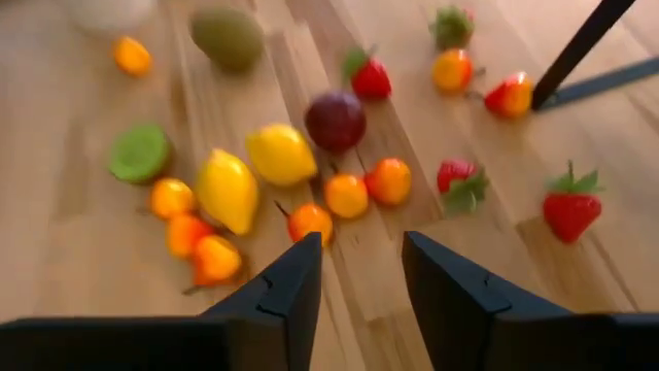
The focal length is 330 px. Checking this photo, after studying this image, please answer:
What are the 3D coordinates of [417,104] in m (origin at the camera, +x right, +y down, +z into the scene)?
(0.069, -0.070, 0.285)

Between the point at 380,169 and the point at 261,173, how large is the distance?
88 millimetres

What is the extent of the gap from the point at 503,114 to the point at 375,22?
153 millimetres

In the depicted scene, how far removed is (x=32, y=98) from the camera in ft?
1.082

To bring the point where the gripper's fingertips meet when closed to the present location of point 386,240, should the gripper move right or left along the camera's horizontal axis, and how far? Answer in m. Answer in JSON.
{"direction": "right", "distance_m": 0.026}

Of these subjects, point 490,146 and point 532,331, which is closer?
point 532,331

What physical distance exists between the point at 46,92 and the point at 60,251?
0.176 meters

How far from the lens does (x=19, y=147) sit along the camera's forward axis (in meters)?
0.307

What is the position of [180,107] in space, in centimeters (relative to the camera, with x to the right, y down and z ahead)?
(-14.5, -7.3, 30.8)

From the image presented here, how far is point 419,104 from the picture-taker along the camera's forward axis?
285 mm

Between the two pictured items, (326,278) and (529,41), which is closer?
(326,278)

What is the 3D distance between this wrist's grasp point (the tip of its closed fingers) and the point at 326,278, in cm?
13.7

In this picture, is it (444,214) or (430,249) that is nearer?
(430,249)

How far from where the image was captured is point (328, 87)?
301 millimetres

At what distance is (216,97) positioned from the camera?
30.8 cm

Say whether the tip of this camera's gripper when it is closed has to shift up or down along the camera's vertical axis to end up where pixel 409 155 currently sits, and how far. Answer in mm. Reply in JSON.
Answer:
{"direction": "up", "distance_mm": 43}

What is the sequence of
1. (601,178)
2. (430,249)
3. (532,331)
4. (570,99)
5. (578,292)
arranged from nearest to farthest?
(532,331), (430,249), (578,292), (601,178), (570,99)

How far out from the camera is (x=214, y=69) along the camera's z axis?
1.054ft

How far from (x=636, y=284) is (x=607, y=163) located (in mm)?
89

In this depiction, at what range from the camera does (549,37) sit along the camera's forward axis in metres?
0.299

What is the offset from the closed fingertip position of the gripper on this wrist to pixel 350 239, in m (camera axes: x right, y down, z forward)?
(-0.001, 0.021, 0.137)

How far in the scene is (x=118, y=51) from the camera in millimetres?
308

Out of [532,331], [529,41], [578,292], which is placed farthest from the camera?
[529,41]

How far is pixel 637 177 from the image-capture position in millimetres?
244

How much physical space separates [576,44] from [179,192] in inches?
11.32

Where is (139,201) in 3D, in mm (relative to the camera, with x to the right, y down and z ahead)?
(-163, 13, 274)

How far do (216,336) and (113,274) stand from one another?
27.3cm
